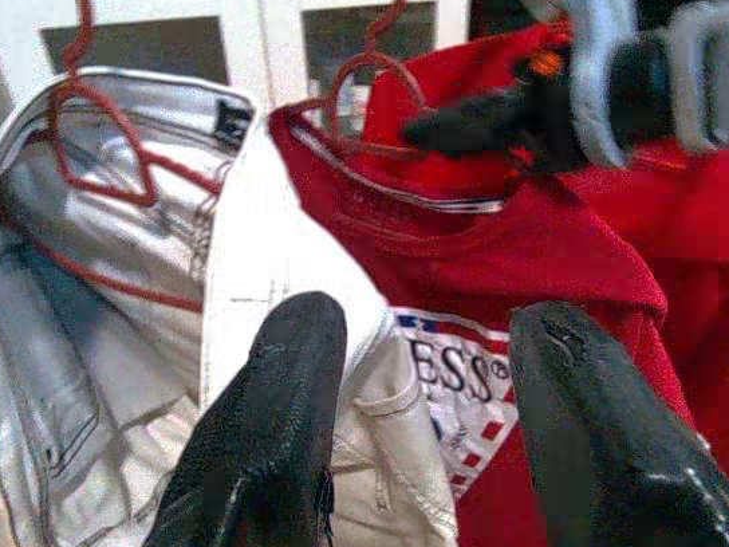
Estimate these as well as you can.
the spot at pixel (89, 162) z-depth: 31.6 cm
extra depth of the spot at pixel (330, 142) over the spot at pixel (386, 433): 5.5 cm
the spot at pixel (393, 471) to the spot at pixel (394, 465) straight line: 0.9 cm
